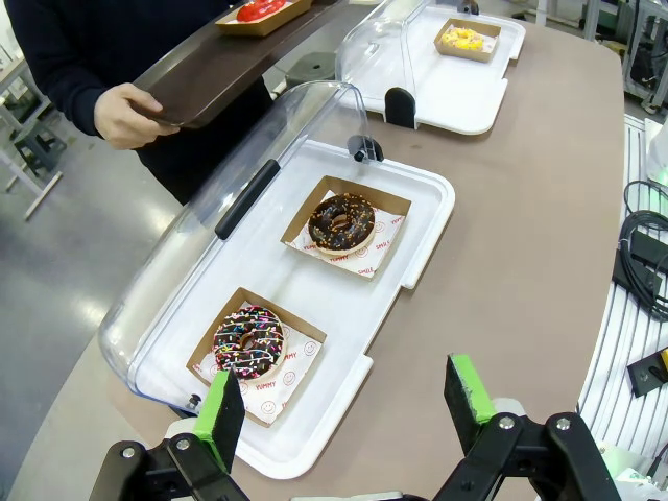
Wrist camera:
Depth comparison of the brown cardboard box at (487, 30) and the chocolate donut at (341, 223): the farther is the brown cardboard box.
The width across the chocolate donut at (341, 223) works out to 9 centimeters.
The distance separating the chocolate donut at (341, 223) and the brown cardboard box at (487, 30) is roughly 63 centimeters.
